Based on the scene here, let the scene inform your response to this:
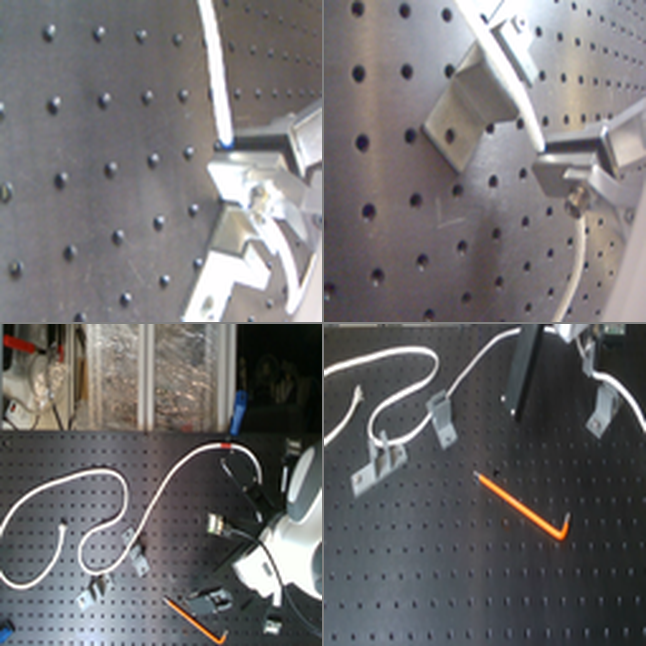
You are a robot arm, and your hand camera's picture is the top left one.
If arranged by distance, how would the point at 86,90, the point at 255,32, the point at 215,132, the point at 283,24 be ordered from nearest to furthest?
1. the point at 86,90
2. the point at 215,132
3. the point at 255,32
4. the point at 283,24

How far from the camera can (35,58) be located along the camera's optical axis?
118mm

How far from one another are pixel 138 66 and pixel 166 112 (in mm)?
24

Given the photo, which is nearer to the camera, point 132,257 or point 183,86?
point 132,257

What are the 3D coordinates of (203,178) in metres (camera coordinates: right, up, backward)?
(0.025, -0.008, -0.175)

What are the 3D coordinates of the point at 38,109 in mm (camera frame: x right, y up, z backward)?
(-52, 16, -119)

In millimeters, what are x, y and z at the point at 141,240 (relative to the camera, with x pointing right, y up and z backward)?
(-10, -30, -148)

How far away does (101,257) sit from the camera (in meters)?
0.13

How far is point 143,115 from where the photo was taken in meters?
0.15

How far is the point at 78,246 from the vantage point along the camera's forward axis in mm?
128

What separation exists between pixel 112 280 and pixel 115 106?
0.06 m

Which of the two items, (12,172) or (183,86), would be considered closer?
(12,172)

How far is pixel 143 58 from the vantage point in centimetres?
15.2

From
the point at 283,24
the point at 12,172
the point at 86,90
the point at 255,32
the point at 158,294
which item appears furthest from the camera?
the point at 283,24

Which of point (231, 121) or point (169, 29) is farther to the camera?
point (231, 121)

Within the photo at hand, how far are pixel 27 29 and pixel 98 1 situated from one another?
0.04 metres

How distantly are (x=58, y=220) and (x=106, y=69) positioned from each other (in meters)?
0.06

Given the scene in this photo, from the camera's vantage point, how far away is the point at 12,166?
0.367 ft

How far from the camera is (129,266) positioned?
0.14m

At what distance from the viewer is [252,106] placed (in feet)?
0.68

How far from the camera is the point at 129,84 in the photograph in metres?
0.15

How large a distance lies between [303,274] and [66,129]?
23.4 centimetres

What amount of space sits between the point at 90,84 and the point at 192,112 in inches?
2.48
